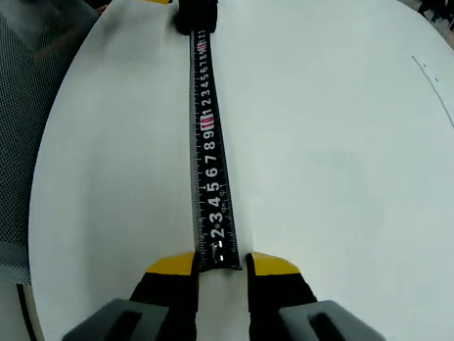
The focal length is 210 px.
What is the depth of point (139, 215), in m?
0.137
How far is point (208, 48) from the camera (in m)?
0.190
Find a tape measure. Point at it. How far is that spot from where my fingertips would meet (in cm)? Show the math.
Where the fingertips would meet: at (230, 252), depth ≈ 12.5 cm
Tape measure: at (217, 247), depth ≈ 11.8 cm
Ahead = object depth - fingertip depth = 11.8 - 12.5 = -0.7 cm
Right of the fingertips ≈ -0.8 cm
Down from the fingertips ≈ -0.8 cm
Straight-line distance = sqrt(ahead^2 + right^2 + down^2) = sqrt((-0.7)^2 + (-0.8)^2 + (-0.8)^2) = 1.3 cm
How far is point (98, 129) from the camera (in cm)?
16.5
